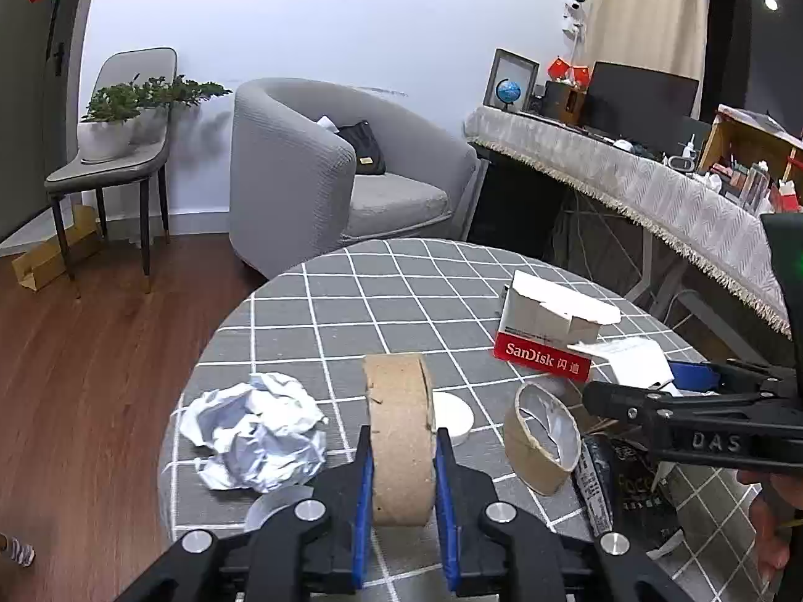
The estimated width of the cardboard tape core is 2cm.
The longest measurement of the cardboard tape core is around 5cm.
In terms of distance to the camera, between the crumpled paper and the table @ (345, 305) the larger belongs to the table.
